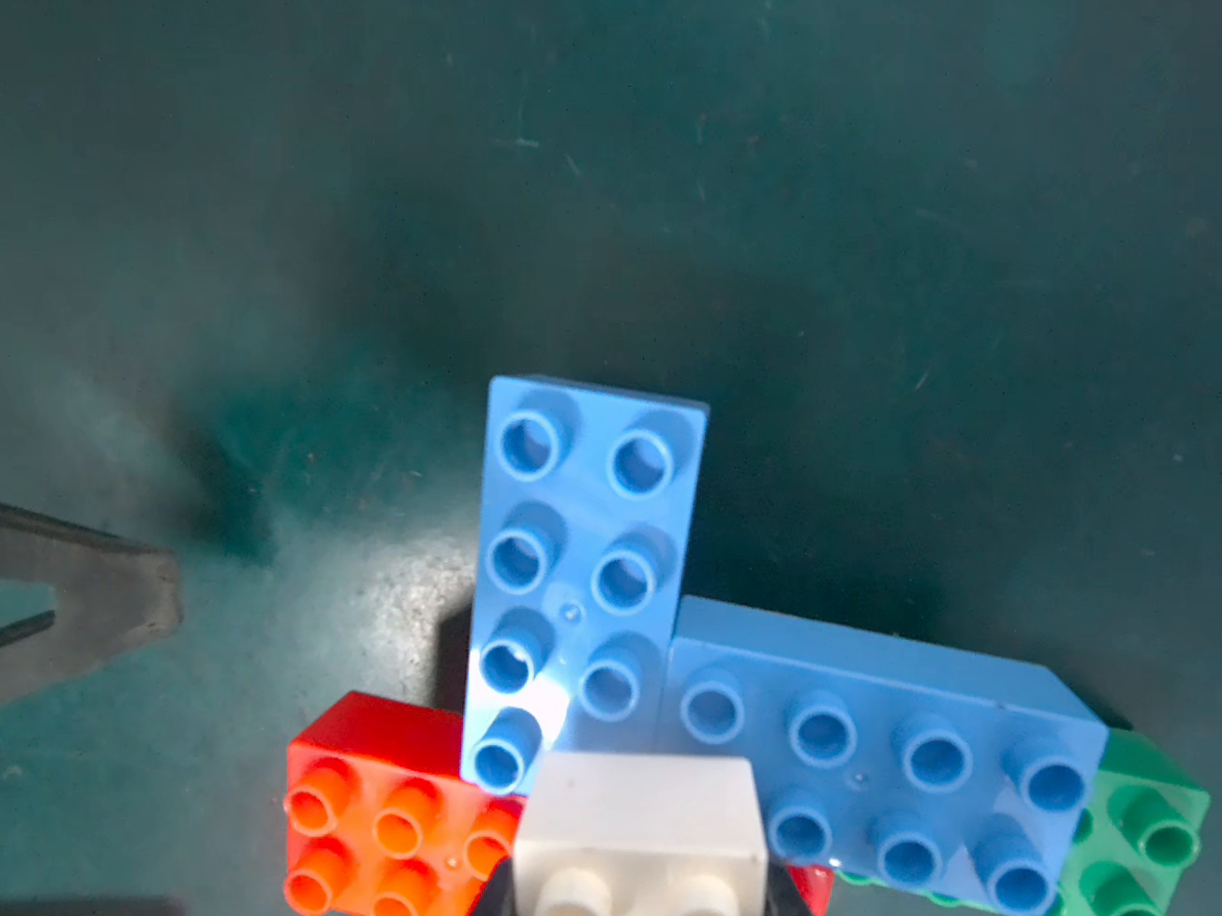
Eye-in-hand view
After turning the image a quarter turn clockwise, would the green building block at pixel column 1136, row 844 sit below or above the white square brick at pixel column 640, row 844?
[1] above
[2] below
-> [2]
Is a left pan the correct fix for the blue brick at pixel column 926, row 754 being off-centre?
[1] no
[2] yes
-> [1]
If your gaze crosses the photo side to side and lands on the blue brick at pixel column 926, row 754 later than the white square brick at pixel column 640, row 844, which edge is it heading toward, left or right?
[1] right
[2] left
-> [1]
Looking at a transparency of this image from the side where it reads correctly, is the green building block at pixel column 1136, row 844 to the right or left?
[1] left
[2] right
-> [2]
